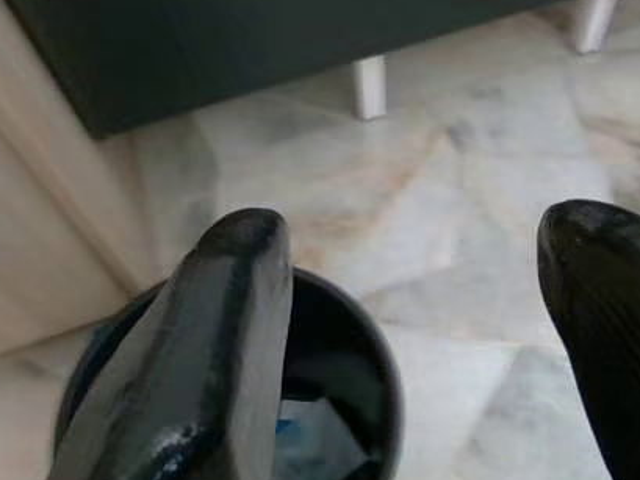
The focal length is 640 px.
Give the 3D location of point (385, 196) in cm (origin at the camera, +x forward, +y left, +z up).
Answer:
(94.7, -9.6, 6.5)

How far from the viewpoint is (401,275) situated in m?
0.877

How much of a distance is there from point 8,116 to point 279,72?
1.159 feet

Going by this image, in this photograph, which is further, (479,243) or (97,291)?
(479,243)

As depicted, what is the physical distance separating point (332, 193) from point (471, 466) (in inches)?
17.20

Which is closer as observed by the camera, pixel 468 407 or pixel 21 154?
pixel 21 154

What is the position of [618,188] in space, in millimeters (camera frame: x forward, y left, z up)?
(911, -436, 76)

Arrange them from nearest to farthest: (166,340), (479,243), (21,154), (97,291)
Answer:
(166,340)
(21,154)
(97,291)
(479,243)

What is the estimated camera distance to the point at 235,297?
0.217ft

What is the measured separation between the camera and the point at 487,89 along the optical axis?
103.0 centimetres

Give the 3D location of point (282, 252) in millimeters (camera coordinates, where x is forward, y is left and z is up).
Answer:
(87, 5, -2)

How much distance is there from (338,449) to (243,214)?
0.693 meters

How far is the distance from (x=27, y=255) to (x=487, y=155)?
0.649 meters

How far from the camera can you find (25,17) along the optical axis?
61.9 cm

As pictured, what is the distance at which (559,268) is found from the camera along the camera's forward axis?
0.086m

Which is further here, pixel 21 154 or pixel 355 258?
pixel 355 258

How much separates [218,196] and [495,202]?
41.6 cm

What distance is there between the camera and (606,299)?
73mm

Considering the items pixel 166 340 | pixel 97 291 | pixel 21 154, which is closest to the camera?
pixel 166 340

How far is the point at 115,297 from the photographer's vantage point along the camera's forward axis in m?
0.776

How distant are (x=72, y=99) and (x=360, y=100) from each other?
1.448 feet

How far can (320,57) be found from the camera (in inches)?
31.01

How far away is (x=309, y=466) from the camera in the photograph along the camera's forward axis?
730 millimetres
